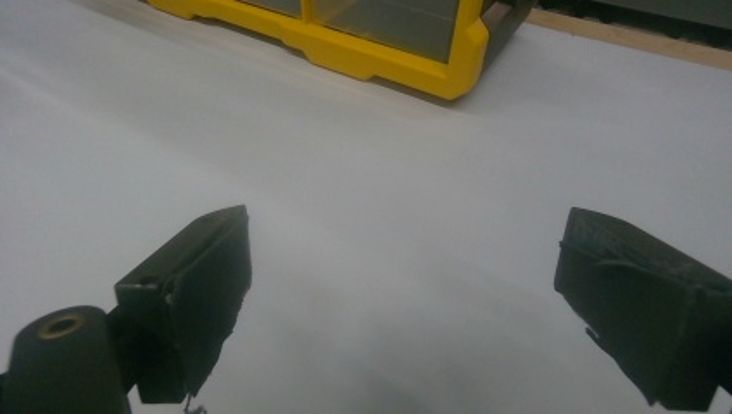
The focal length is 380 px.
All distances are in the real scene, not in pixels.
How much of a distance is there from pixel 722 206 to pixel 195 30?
0.395 m

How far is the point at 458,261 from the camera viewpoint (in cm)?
17.9

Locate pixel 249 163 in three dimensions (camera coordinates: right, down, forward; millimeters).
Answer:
(-68, -25, 220)

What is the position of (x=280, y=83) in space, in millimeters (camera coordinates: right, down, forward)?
(-62, -90, 273)

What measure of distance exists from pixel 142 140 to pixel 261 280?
13.2cm

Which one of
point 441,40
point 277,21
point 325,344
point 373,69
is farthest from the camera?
point 277,21

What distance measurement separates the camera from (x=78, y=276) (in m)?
0.170

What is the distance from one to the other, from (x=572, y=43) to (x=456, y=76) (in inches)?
6.16

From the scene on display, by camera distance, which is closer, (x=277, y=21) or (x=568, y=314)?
(x=568, y=314)

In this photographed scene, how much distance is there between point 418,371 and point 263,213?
0.354ft

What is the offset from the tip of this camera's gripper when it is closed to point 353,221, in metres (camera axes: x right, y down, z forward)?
(-0.015, 0.001, 0.081)

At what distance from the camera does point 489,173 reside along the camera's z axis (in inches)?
8.51

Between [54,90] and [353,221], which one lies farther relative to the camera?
[54,90]

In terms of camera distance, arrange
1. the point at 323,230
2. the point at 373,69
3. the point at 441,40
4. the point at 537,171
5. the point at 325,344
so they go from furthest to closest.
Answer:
1. the point at 373,69
2. the point at 441,40
3. the point at 537,171
4. the point at 323,230
5. the point at 325,344

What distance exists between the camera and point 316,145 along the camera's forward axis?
230 mm

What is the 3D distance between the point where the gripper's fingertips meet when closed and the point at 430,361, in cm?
6.8

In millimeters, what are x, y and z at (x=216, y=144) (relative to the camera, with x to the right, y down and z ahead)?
(-91, -38, 230)

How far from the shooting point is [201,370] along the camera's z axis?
70 millimetres

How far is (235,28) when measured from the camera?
329 millimetres

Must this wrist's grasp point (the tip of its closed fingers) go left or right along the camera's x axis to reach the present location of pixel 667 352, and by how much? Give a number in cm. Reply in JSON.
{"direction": "right", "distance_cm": 4.3}

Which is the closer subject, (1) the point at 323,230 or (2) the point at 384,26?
(1) the point at 323,230

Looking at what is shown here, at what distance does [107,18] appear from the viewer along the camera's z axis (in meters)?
0.340

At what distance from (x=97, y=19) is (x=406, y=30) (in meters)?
0.291

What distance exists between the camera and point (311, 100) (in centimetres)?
26.0

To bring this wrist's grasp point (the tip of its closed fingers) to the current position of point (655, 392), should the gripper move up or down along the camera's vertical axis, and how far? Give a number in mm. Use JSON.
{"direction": "down", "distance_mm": 27}

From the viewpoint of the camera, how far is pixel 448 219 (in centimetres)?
19.4

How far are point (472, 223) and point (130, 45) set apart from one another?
12.17 inches
